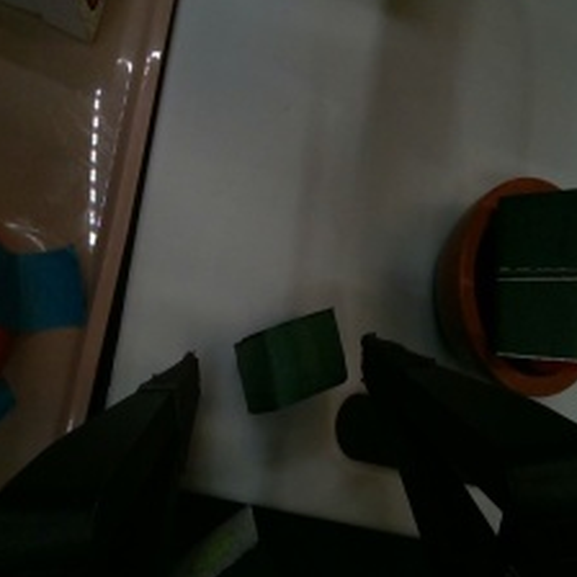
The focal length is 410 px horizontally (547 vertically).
Prompt: Is it more than 8.4 centimeters from the camera to the spot at pixel column 57, row 112? Answer in JSON.
Response: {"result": true}

Prompt: What depth would a depth sensor at the camera report for the spot at pixel column 243, row 235 in centimetres? Answer in JSON.
Response: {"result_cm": 19.0}

Prompt: The spot at pixel column 57, row 112 from the spot at pixel column 256, row 11, distance in centimetres? Answer in JSON.
Response: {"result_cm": 9.9}

Prompt: What's the 3D distance the spot at pixel column 243, row 235 to the spot at pixel column 323, row 245 in centimetres? Answer in JSON.
Response: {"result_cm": 3.8}

Prompt: Measure the straight-line distance from the spot at pixel column 323, row 284 to the spot at pixel column 212, row 312. Give it in centimetres. Answer in JSON.
Response: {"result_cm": 5.3}

Prompt: So how far away from us is the spot at pixel column 323, row 245 in this picture in centimetres? Answer in JSON.
Response: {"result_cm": 19.6}

Prompt: Camera distance of the spot at pixel column 212, row 312 in centimetres? Answer in JSON.
Response: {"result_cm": 18.5}

